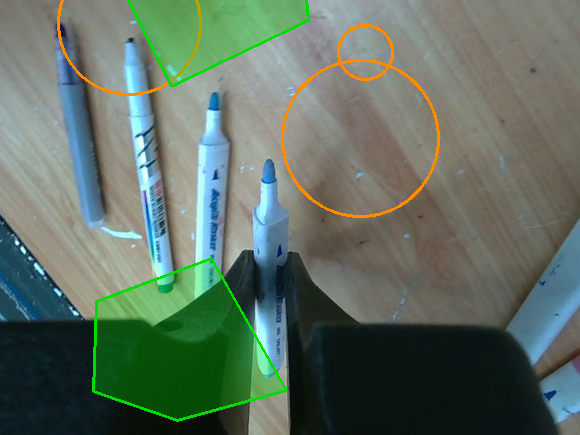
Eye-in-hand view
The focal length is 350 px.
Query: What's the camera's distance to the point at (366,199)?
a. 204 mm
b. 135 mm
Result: b
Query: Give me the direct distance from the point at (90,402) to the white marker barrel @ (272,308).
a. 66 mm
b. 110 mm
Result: b
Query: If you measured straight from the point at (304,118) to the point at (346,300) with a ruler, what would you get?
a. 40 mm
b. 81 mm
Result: b
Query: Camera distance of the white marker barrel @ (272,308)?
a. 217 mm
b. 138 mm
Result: b
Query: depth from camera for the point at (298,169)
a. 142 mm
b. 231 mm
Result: a
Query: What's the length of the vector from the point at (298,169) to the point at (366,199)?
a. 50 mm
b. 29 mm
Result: b
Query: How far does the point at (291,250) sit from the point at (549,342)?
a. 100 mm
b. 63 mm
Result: a
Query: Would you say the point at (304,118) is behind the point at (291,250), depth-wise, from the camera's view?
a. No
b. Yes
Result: a
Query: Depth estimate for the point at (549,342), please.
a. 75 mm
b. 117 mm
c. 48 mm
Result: b
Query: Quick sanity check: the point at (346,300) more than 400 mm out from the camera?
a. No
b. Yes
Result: a
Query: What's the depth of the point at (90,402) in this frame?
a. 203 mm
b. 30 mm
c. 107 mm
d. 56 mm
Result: b
